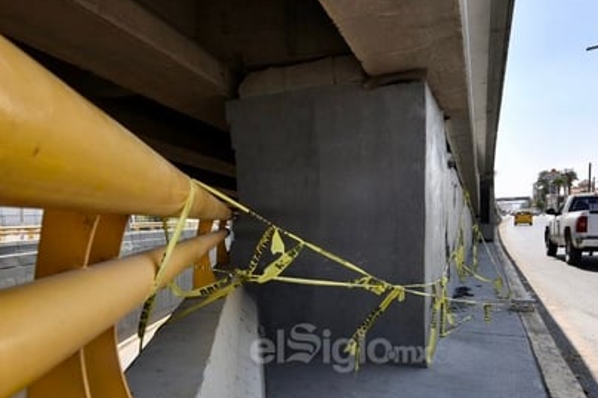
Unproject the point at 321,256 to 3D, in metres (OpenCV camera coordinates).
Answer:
(0.19, 0.55, 4.81)

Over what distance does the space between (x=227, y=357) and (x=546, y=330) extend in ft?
16.8

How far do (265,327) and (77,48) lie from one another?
9.64 feet

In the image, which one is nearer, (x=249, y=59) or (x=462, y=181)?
(x=249, y=59)

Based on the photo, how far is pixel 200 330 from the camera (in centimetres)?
285

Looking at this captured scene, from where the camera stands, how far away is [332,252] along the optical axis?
484 centimetres

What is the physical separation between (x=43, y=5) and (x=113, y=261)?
7.53ft

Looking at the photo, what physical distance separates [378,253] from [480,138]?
10043 millimetres

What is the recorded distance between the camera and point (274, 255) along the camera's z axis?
4.88 meters

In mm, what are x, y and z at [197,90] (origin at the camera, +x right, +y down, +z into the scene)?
(-982, -993, 4954)

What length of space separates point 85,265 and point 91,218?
4.9 inches

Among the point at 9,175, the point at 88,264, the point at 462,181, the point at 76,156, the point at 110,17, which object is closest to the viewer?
the point at 9,175

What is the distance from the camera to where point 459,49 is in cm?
423

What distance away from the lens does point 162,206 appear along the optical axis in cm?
152

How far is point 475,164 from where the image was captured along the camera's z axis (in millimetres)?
16935

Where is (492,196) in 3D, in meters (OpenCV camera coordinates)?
(9.63, 0.04, 27.92)

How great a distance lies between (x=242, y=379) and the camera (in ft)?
10.1

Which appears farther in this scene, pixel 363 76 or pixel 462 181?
pixel 462 181

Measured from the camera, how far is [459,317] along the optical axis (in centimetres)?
713

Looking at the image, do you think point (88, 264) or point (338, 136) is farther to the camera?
point (338, 136)

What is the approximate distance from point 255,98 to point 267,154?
55 cm

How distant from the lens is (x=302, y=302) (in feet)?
15.9

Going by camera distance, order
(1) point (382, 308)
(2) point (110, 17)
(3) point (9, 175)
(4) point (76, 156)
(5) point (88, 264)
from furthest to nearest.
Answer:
(1) point (382, 308) → (2) point (110, 17) → (5) point (88, 264) → (4) point (76, 156) → (3) point (9, 175)
